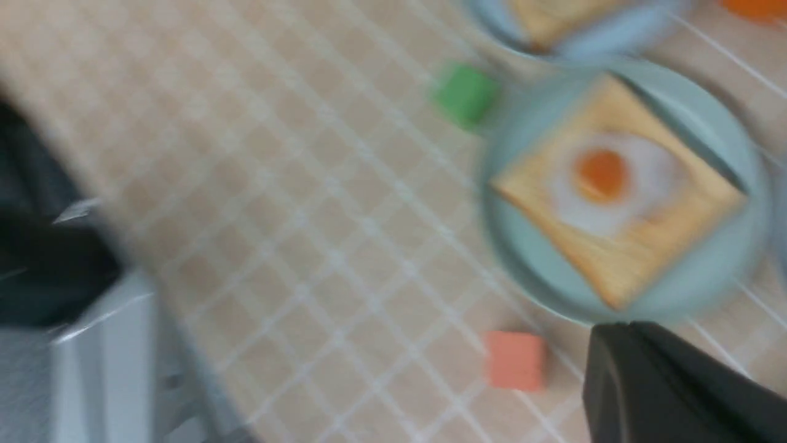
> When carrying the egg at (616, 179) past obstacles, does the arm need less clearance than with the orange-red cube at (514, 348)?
no
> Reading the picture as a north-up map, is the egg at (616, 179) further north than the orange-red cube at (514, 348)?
yes
